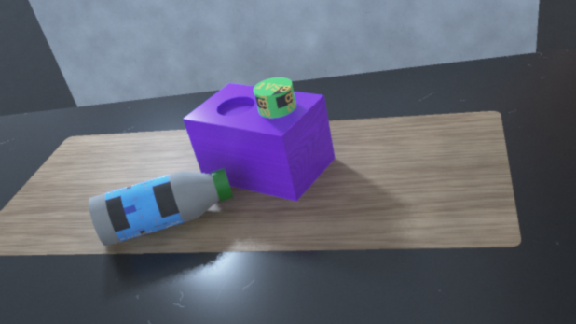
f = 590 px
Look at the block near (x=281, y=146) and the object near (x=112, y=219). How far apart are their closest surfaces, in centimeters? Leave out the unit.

1.1

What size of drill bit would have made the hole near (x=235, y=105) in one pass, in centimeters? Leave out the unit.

3.9

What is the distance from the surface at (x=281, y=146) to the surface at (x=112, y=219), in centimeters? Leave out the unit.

16.6

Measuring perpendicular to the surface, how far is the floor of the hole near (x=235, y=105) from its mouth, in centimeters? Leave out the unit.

0.7

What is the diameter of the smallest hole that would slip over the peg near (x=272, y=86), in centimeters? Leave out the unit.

3.7

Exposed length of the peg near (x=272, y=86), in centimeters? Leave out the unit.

2.3

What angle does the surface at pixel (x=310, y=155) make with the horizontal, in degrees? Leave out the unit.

90

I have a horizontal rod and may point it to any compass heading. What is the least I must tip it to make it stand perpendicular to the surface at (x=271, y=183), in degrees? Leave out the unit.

0

